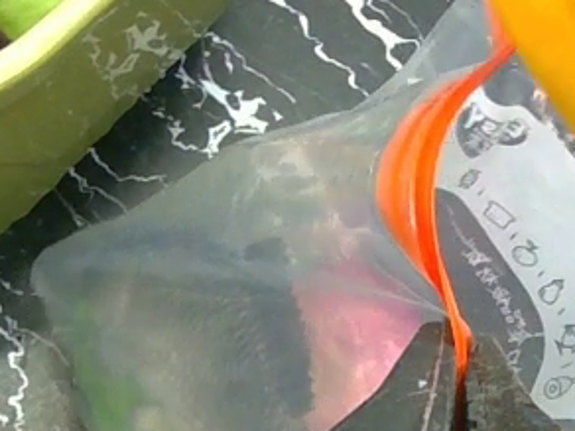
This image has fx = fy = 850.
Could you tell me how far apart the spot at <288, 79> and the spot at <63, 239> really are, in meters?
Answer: About 0.139 m.
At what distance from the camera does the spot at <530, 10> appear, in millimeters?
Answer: About 139 mm.
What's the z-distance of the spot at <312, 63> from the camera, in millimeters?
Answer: About 464 mm.
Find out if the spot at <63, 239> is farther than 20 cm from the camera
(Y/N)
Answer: Y.
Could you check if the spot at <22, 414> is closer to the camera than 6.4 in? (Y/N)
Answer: N.
